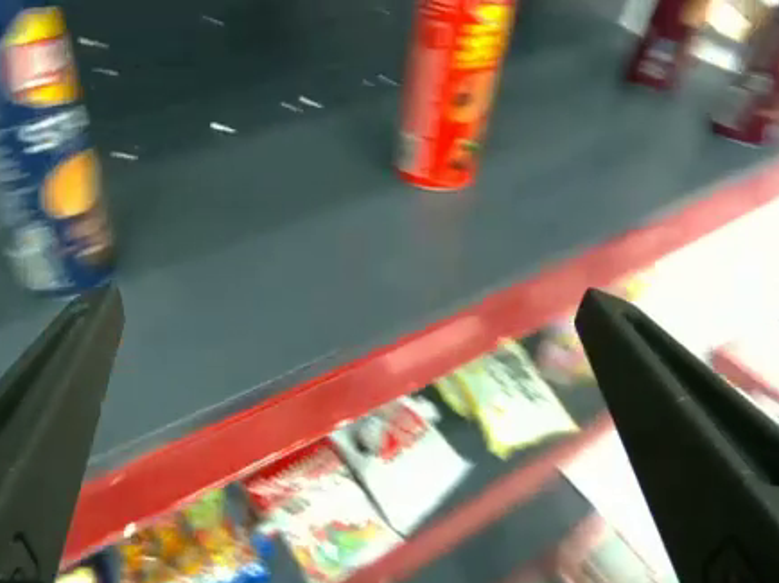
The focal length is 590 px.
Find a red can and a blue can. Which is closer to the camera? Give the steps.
Red can: pixel (449, 90), depth ~ 44.2 cm
Blue can: pixel (24, 146), depth ~ 33.5 cm
Depths: 33.5 < 44.2
Answer: blue can
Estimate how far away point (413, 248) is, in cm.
44.6
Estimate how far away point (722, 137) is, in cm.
55.8
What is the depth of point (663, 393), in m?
0.096
